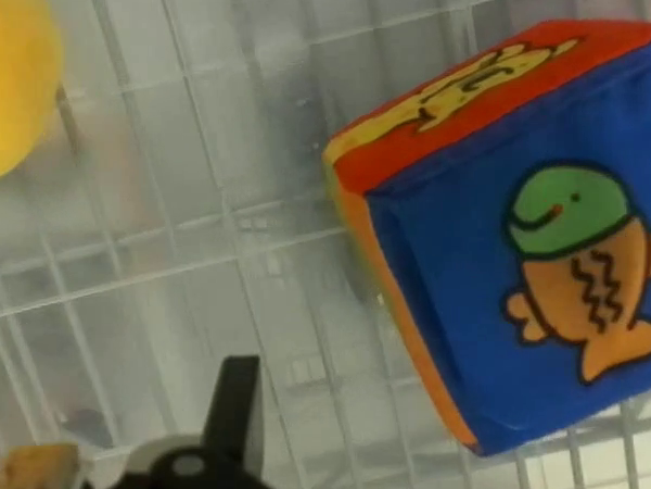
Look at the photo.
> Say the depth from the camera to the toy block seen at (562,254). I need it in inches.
6.5 in
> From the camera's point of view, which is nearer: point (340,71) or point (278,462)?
point (340,71)
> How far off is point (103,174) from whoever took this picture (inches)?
10.1 in
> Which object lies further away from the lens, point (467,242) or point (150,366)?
point (150,366)
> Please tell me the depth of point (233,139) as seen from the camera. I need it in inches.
10.0 in
